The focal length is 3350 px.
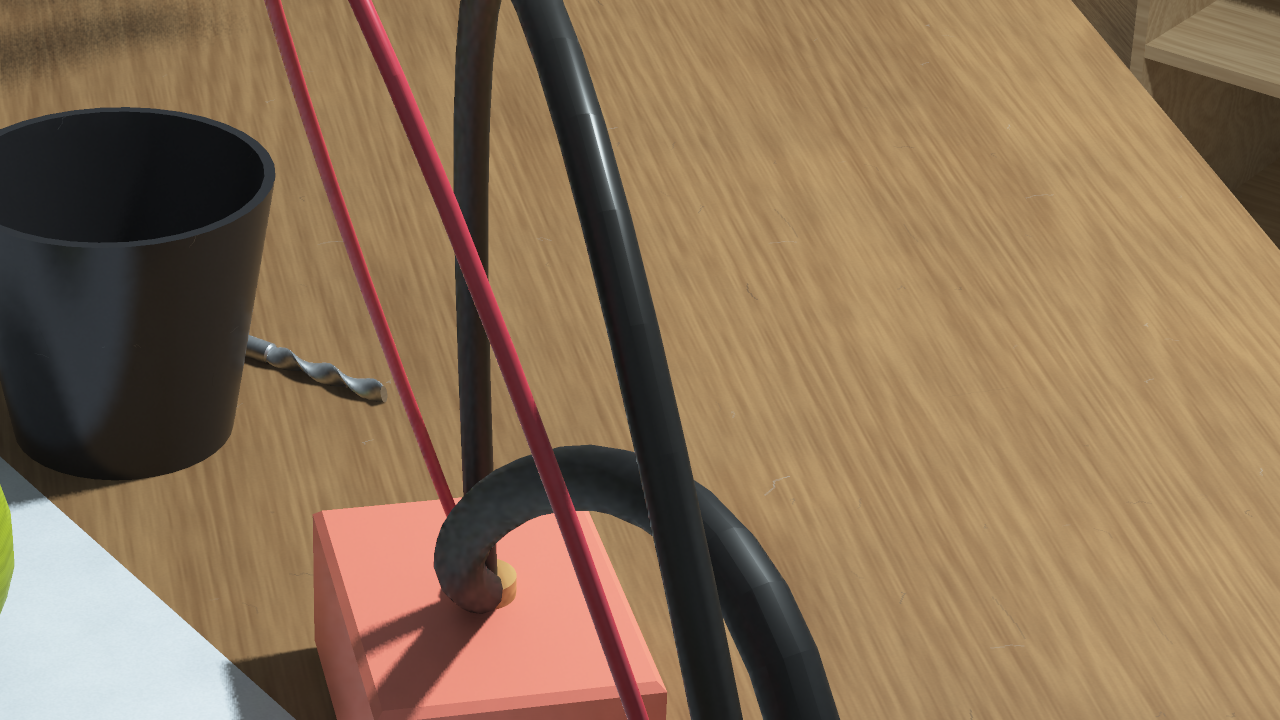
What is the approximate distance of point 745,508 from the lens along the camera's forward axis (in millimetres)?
913

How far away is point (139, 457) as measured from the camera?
0.910m

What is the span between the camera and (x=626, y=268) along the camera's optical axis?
476 millimetres

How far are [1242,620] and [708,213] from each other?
266 mm

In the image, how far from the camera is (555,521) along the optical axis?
32.47 inches

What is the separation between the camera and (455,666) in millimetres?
768

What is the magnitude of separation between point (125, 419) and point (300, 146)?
222 mm

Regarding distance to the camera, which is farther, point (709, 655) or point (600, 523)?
point (600, 523)

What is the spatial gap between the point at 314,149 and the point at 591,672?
16.2cm

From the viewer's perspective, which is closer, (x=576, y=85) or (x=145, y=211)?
(x=576, y=85)

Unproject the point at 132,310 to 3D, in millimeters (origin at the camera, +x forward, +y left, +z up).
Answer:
(879, 133, 13)

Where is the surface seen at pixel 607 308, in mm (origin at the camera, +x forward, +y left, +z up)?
(475, 5, 7)

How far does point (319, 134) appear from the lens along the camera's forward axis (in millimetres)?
662

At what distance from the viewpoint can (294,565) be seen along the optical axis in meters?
0.880

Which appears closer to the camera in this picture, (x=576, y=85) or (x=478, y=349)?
(x=576, y=85)

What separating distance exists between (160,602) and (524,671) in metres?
0.136

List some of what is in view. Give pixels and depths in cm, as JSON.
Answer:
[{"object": "cup", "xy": [132, 313], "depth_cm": 88.0}]

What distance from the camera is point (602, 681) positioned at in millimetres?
765
